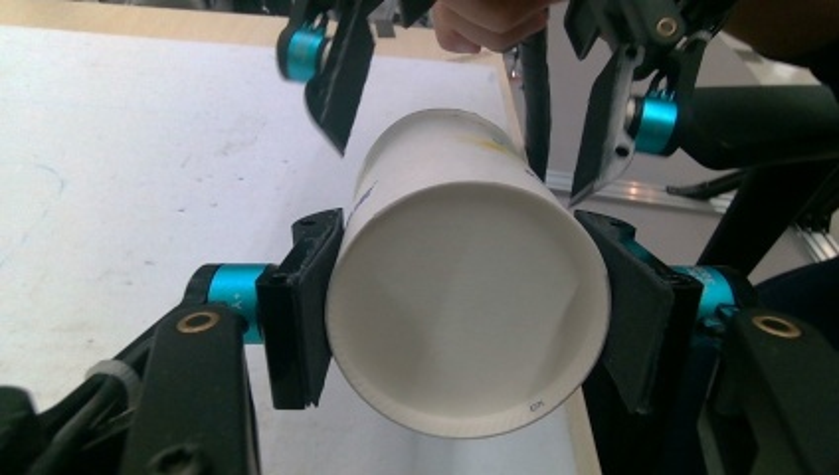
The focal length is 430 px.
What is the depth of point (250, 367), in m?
0.20
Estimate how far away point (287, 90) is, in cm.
37.1
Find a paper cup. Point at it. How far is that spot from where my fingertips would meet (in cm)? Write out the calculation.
Where the fingertips would meet: pixel (456, 265), depth ~ 11.4 cm
Paper cup: pixel (467, 301), depth ~ 8.1 cm
Forward = object depth - fingertip depth = 8.1 - 11.4 = -3.3 cm
Right of the fingertips ~ -0.1 cm
Down from the fingertips ~ 0.5 cm
Straight-line distance = sqrt(forward**2 + right**2 + down**2) = sqrt((-3.3)**2 + (-0.1)**2 + 0.5**2) = 3.3 cm
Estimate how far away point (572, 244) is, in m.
0.08
